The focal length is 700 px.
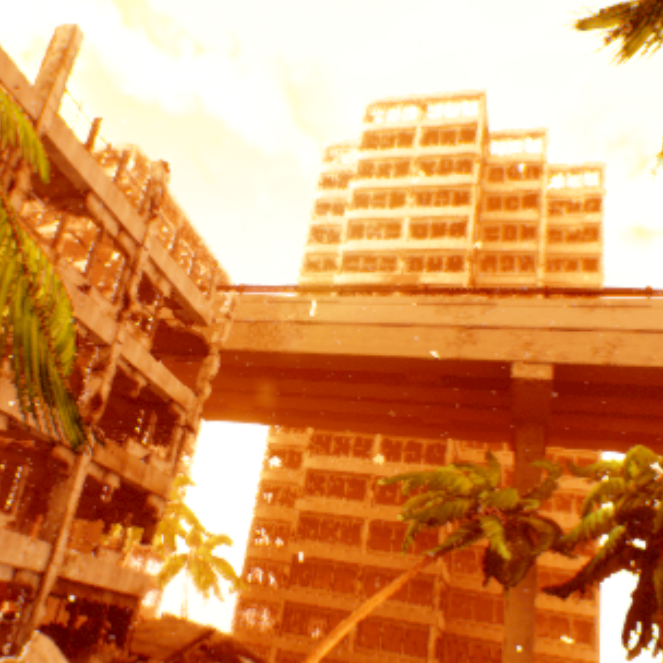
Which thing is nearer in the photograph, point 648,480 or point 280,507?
point 648,480

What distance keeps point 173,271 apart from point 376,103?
45.3m

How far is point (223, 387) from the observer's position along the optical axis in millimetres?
39528

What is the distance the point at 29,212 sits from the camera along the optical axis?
6379cm

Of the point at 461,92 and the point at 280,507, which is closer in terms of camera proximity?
the point at 280,507

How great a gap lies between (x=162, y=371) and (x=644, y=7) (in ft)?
57.9

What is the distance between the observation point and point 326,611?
4428cm

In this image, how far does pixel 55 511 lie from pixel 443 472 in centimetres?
1276

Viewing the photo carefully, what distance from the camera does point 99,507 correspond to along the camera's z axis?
22600 mm

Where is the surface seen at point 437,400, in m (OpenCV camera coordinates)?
(5.31, 3.63, 36.27)

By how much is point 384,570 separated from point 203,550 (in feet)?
41.9

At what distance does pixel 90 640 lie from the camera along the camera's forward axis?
19744mm

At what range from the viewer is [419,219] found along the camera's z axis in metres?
56.3

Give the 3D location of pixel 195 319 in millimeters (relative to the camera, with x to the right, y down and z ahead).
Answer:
(-4780, -364, 23910)

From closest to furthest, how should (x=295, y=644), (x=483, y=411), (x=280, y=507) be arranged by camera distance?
(x=483, y=411) < (x=295, y=644) < (x=280, y=507)

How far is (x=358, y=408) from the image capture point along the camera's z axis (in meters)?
39.4

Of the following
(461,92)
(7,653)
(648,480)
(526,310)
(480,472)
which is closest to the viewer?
(7,653)

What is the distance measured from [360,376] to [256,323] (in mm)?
6065

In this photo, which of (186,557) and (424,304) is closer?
(424,304)

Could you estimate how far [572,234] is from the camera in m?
66.1

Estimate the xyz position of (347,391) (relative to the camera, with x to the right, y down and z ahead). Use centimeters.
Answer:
(76, 327, 3709)

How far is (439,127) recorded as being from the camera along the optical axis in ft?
196

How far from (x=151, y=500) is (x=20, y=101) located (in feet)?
38.8
